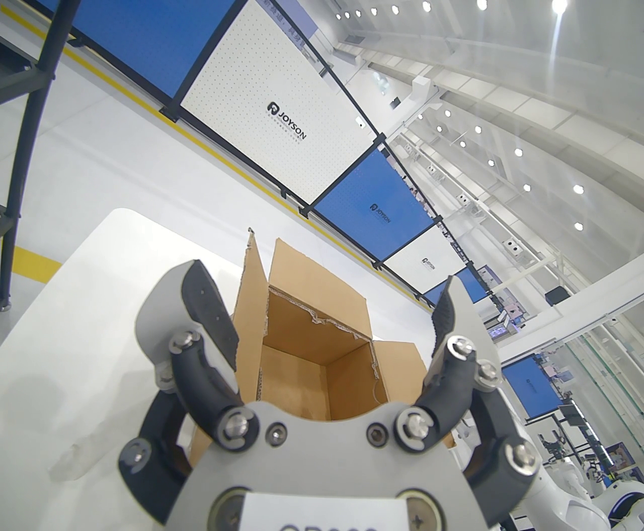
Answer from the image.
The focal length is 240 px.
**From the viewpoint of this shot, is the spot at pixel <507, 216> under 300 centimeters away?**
Nope

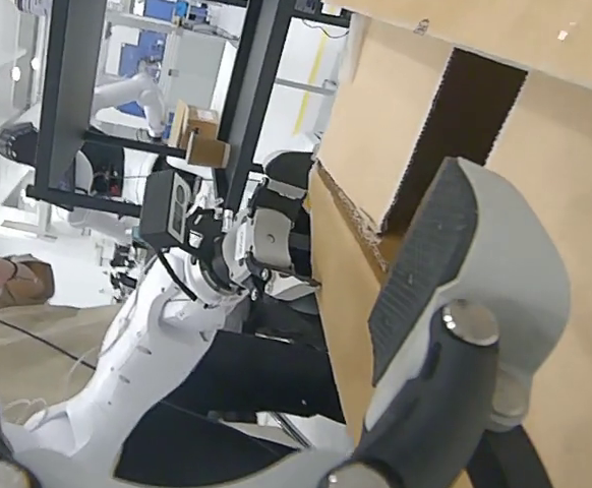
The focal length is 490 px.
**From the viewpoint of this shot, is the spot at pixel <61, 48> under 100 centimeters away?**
Yep

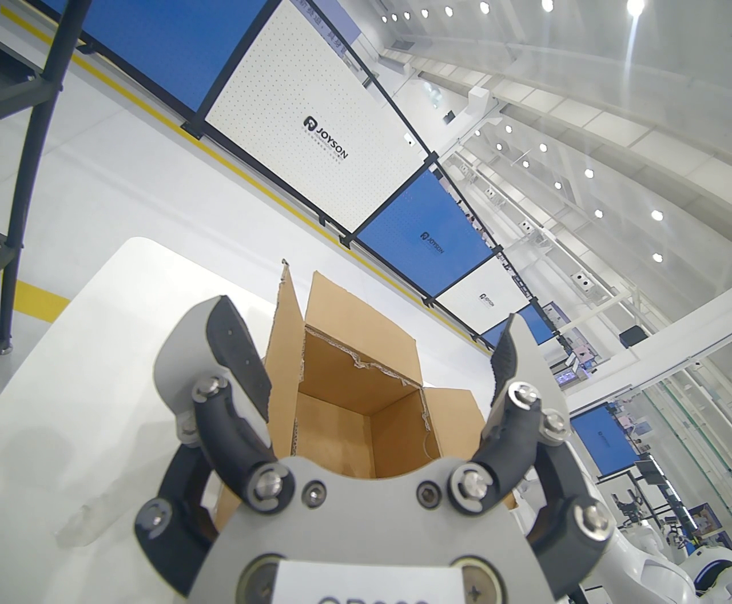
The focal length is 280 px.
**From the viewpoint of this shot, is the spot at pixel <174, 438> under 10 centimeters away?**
Nope

